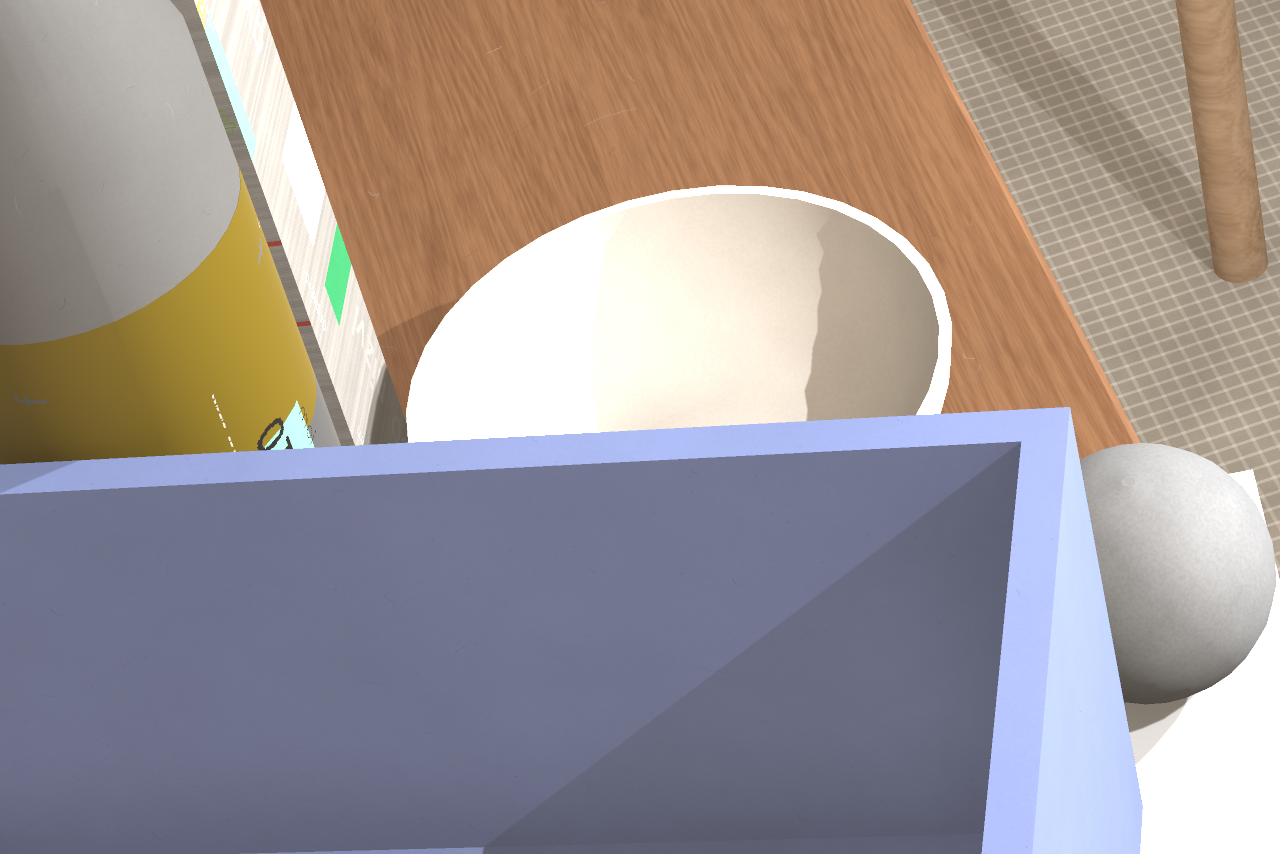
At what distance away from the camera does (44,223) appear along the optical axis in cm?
74.9

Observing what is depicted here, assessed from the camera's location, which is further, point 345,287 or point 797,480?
point 345,287

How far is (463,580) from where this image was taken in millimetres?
783

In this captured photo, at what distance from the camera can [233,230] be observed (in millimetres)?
786

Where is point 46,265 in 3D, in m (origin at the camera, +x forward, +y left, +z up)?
(0.756, 0.118, 0.032)

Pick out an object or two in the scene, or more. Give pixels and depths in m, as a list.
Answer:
- ball [1177, 568]: 0.799 m

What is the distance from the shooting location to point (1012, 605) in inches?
27.65

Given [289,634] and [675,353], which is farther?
[675,353]

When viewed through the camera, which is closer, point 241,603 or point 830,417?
point 241,603

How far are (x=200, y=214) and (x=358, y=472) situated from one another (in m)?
0.06

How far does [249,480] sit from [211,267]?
0.04m

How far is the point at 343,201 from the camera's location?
103.2 cm

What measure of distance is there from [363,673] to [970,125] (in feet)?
0.90

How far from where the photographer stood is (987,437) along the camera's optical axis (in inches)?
28.96

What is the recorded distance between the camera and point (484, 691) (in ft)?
2.65

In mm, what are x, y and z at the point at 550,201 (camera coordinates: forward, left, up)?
(1013, 24, 60)

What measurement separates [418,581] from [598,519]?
45 millimetres

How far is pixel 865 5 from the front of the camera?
104.6cm
